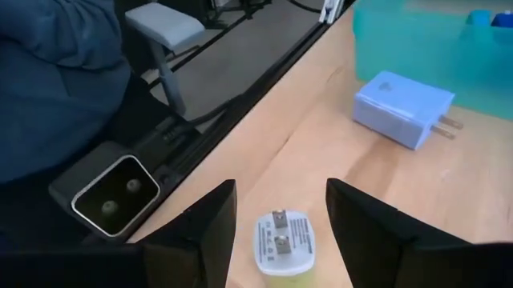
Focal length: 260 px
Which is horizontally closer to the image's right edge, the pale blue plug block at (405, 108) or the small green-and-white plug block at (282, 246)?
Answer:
The pale blue plug block.
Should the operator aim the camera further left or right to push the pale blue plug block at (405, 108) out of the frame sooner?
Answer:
Left.
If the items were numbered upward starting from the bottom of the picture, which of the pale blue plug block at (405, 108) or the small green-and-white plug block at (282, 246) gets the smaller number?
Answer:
The small green-and-white plug block.
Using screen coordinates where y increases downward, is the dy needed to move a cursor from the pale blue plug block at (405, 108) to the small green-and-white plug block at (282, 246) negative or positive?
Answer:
Positive.
